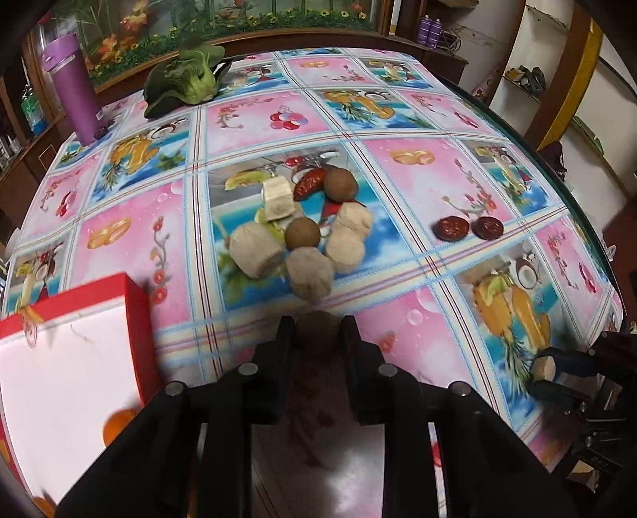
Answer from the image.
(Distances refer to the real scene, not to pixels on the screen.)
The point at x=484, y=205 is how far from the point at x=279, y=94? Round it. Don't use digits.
Twenty-eight centimetres.
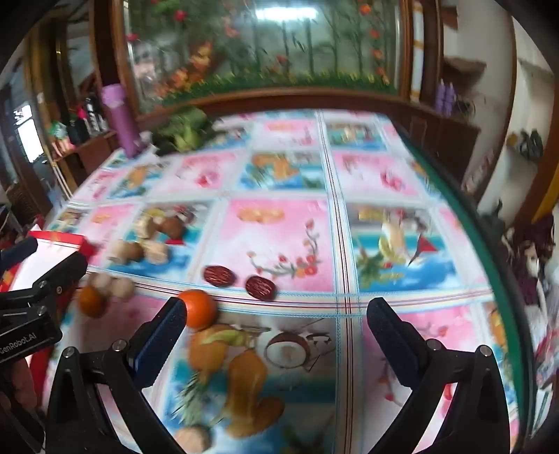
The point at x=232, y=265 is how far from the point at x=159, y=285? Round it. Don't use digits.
Eight centimetres.
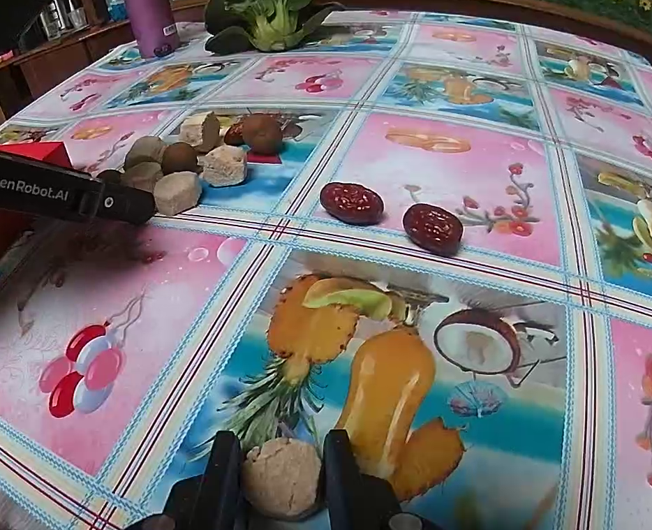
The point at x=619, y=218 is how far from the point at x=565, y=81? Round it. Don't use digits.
Twenty-five centimetres.
